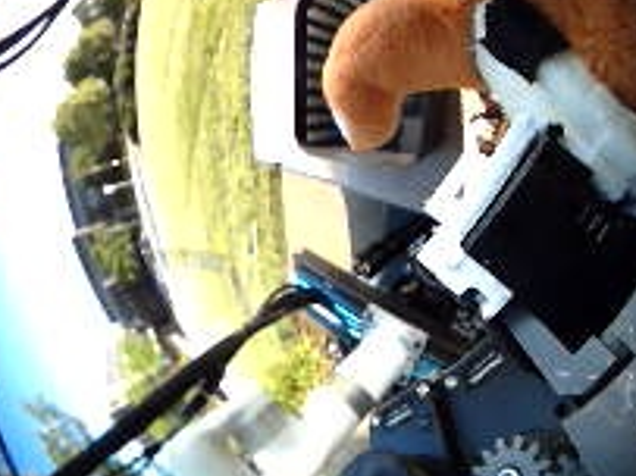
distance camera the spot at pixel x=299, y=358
About 2.15 m
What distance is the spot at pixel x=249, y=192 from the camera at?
About 2.18 m
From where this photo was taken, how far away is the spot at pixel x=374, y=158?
About 0.40 m
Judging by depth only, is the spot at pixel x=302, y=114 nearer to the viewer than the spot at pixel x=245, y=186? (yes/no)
Yes
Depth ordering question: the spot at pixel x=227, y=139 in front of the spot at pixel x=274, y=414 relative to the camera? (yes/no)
No
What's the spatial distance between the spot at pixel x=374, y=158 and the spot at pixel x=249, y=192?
About 1.94 m
